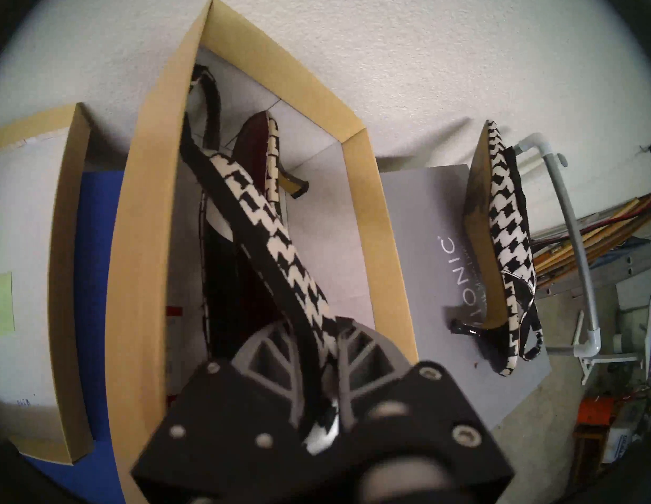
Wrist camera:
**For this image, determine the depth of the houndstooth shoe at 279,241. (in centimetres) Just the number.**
9.9

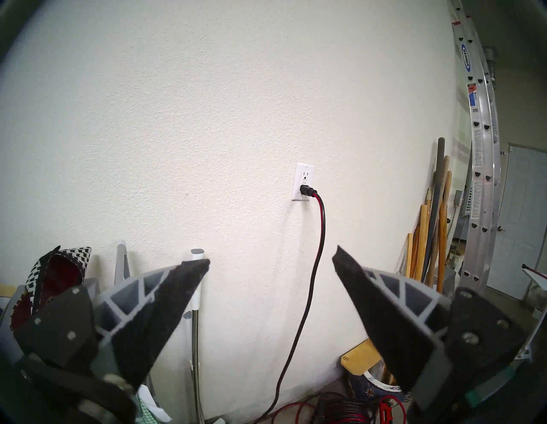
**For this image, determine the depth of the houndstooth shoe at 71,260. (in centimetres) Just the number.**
30.3

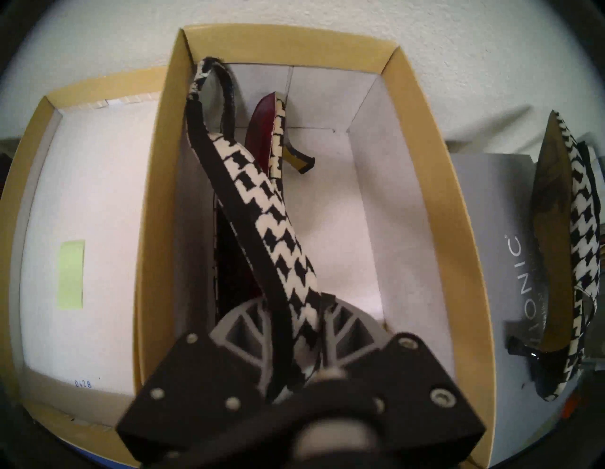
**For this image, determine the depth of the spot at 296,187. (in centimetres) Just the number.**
19.3

